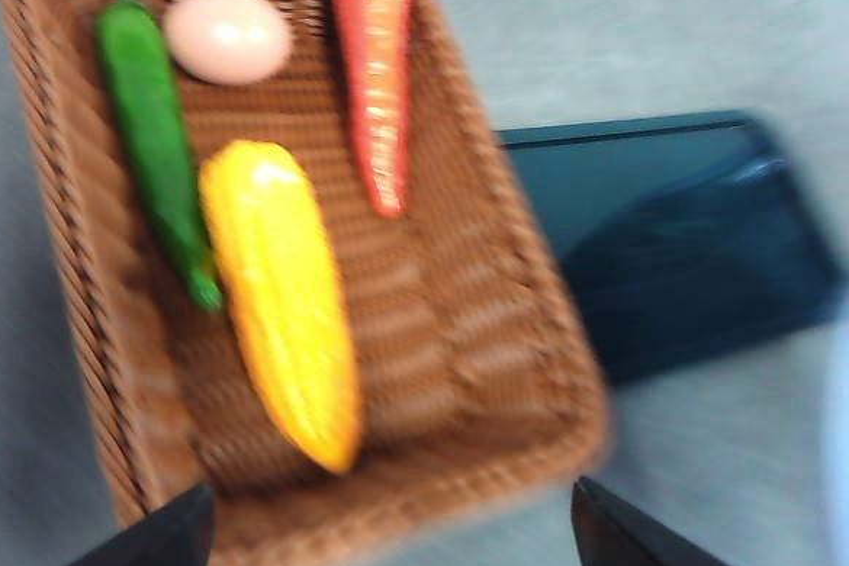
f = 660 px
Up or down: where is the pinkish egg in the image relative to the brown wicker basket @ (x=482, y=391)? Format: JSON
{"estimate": "up"}
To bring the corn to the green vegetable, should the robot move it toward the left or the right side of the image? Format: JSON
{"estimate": "left"}
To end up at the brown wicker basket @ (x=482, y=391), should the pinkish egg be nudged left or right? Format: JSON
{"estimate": "right"}
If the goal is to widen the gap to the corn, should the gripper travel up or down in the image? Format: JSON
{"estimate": "down"}
